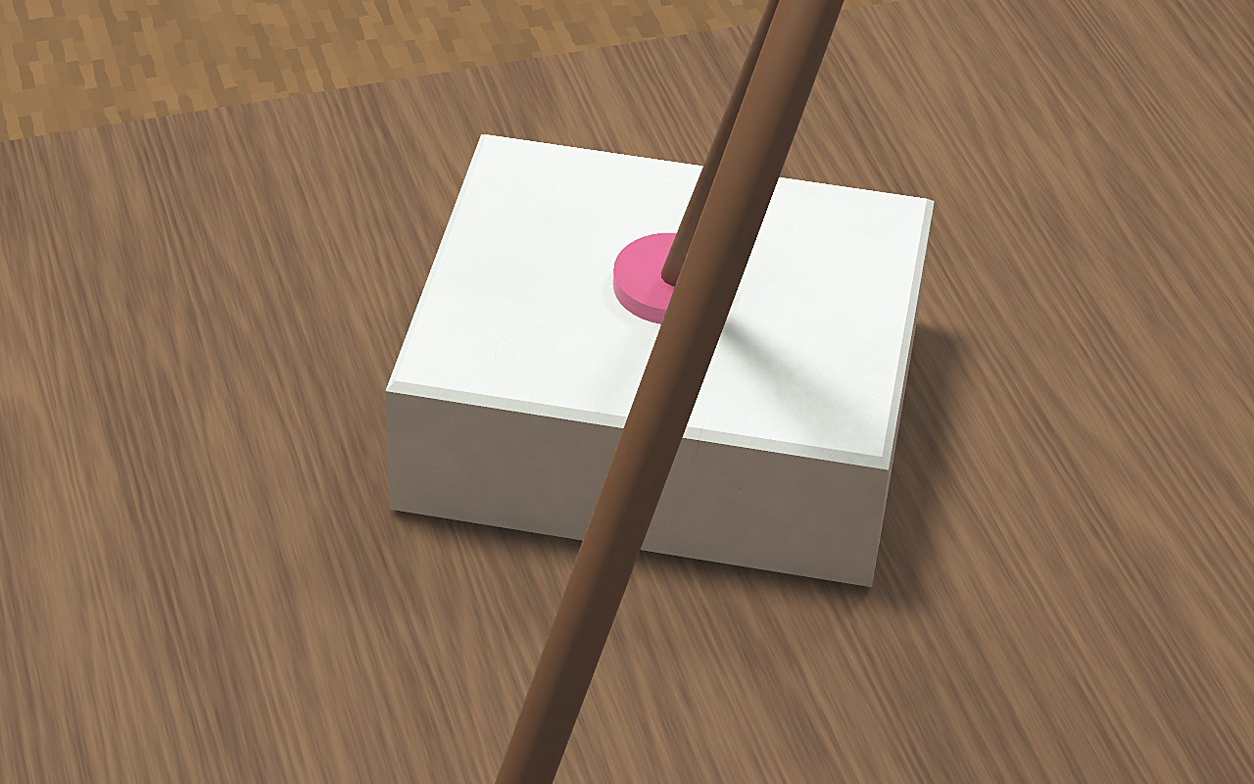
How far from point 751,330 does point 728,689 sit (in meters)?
0.090

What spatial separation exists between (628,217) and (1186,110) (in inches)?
8.21

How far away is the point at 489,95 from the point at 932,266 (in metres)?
0.146

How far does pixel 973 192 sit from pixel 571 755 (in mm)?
240

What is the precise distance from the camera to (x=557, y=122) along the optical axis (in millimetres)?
815

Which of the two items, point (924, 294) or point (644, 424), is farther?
point (924, 294)

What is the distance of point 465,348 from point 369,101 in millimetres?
167

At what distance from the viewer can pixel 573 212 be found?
28.14 inches

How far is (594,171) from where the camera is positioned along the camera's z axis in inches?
28.64

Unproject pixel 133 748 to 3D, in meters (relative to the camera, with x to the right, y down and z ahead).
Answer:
(-0.114, 0.082, 0.637)

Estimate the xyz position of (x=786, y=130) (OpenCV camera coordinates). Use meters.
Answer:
(0.020, -0.033, 0.352)

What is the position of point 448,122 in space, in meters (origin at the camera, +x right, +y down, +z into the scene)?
(-0.053, -0.080, 0.813)

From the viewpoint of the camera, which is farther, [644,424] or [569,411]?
[569,411]

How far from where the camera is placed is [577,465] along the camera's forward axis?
0.670 m

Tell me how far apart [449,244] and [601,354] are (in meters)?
0.056

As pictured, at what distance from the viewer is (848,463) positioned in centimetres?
65.3

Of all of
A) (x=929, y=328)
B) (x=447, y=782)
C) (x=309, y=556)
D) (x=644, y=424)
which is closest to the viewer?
(x=644, y=424)

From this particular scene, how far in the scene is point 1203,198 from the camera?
800mm

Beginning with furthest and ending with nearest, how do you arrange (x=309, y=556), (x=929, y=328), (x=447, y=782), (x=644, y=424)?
(x=929, y=328) → (x=309, y=556) → (x=447, y=782) → (x=644, y=424)

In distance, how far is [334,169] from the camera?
795 millimetres

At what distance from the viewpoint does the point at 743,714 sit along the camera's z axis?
2.136ft

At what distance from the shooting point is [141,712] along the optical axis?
64.5 cm
